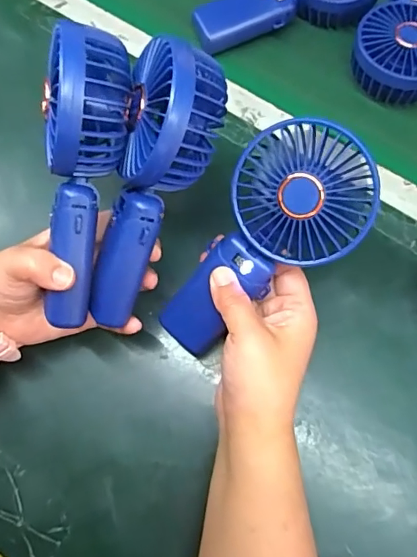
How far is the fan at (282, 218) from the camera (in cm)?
32.7
